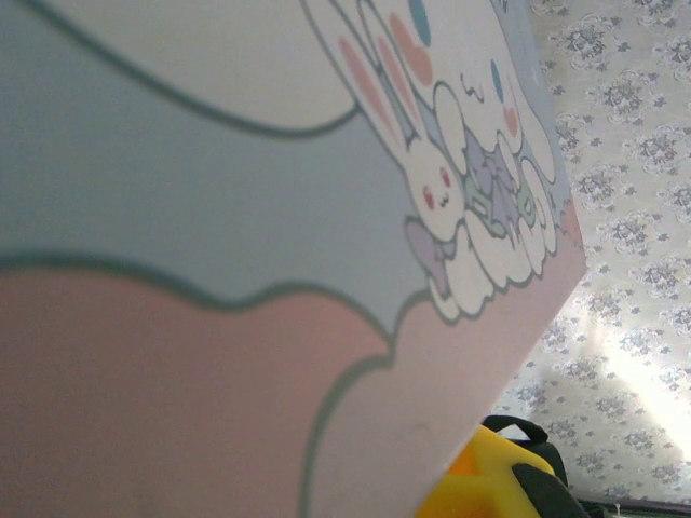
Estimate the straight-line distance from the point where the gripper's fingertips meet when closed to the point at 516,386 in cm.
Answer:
68.0

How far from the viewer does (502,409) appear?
2.323 ft

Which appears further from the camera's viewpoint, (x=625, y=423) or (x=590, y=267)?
(x=625, y=423)

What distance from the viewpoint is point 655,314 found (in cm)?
63.3

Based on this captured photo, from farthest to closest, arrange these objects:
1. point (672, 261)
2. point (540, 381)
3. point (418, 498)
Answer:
point (540, 381) > point (672, 261) > point (418, 498)

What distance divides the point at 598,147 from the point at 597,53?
11.7 centimetres

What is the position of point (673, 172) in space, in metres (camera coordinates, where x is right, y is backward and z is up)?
(0.436, -0.567, 0.119)

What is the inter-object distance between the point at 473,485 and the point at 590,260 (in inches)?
25.58

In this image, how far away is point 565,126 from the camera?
1.837ft

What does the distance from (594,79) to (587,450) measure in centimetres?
59.7

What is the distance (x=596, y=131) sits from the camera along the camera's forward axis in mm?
558

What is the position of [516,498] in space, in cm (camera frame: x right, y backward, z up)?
(2.1, -5.4, -3.1)

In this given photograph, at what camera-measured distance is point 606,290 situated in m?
0.627

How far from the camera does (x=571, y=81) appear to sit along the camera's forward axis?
21.32 inches

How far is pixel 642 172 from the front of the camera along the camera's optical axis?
1.871ft

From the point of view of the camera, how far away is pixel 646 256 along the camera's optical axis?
60.6 cm

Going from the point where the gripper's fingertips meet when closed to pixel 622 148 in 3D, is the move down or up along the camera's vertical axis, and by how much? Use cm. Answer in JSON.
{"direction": "up", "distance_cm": 18.4}

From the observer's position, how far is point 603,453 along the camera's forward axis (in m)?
0.721

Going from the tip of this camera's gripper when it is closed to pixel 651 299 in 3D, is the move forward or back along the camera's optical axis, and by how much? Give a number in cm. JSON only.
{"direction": "forward", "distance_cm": 53.3}

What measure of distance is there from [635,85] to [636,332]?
36.1 centimetres

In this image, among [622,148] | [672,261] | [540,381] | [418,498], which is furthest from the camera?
[540,381]

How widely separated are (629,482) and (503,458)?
89.5 cm

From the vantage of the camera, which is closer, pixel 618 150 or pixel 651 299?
pixel 618 150

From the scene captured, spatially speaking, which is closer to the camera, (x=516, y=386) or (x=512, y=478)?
(x=512, y=478)

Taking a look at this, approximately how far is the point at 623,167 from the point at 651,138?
0.048m

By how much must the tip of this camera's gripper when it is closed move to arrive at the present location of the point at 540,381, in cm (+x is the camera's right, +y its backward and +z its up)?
(30.7, -59.2, -16.3)

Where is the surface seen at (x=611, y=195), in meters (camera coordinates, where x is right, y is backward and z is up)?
(0.363, -0.584, 0.089)
